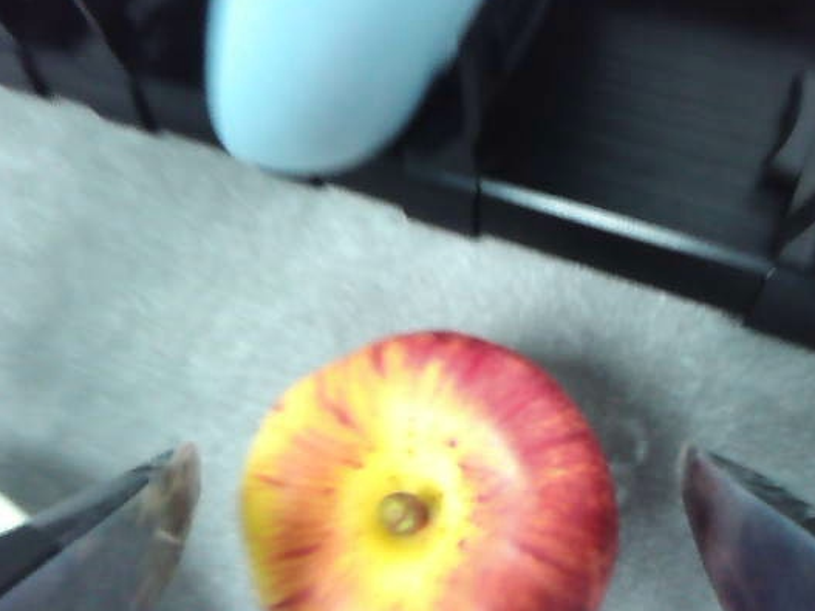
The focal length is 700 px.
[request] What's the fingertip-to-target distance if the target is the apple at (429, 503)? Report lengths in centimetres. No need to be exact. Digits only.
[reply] 2
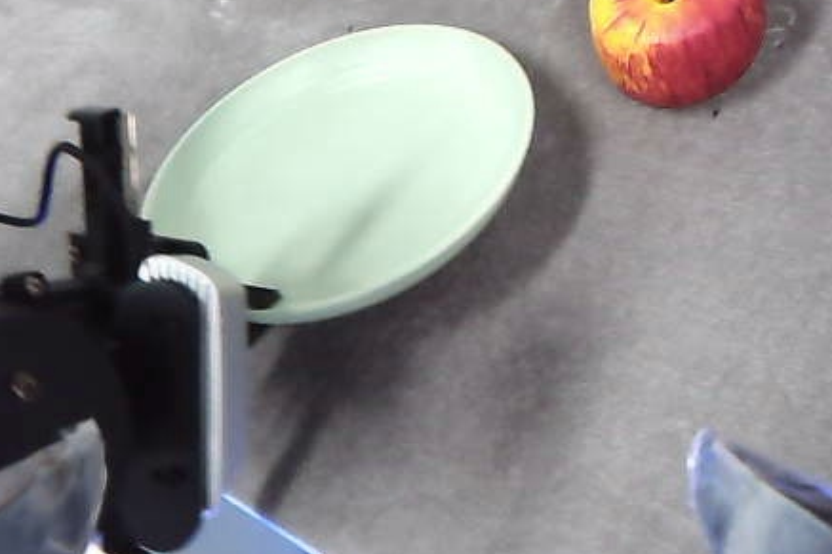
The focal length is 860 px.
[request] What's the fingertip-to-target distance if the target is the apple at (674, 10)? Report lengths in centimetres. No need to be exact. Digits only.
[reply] 27
